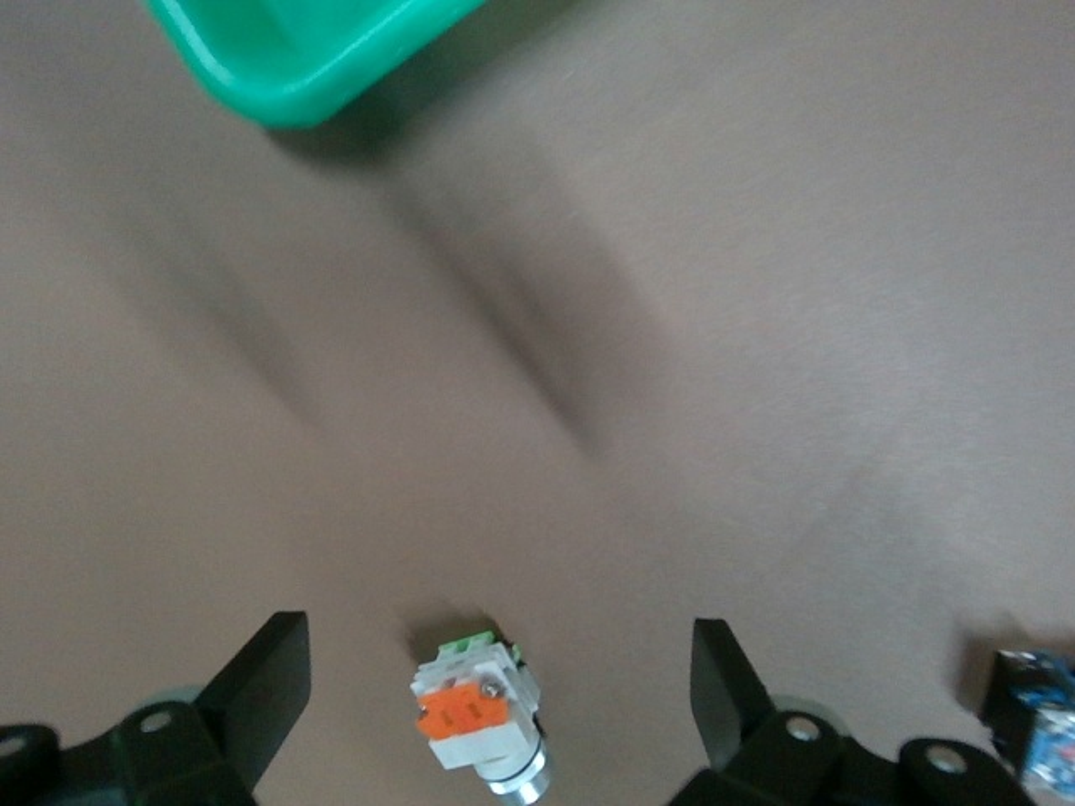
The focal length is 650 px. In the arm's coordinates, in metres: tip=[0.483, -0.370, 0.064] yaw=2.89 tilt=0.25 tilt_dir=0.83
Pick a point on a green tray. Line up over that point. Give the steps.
Green tray: at (286, 62)
Going straight down, the gripper lands at: (538, 521)
Offset right in the picture ≈ -0.062 m
Offset up in the picture ≈ 0.146 m
Picture right, in the arm's axes = (cos(yaw), sin(yaw)) = (cos(2.89), sin(2.89)) = (-0.969, 0.249)
Picture up, in the arm's axes = (-sin(yaw), cos(yaw)) = (-0.249, -0.969)
Move = offset right × picture right + offset up × picture up = -0.062 × (-0.969, 0.249) + 0.146 × (-0.249, -0.969) = (0.024, -0.157) m
Goal = tip + move = (0.483, -0.370) + (0.024, -0.157) = (0.507, -0.527) m
Length of the move = √(0.024² + (-0.157)²) = 0.159 m
Lined up to begin with (within 0.02 m)? 0.159 ≥ 0.02, so no
